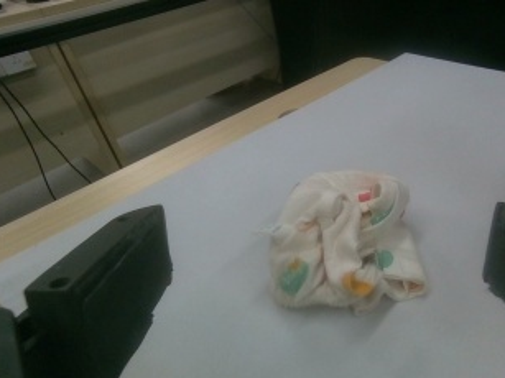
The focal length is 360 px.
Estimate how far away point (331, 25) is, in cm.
125.4
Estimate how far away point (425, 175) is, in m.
0.36
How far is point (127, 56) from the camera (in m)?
1.34
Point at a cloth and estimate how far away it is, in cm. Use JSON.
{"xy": [346, 242], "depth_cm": 24.2}
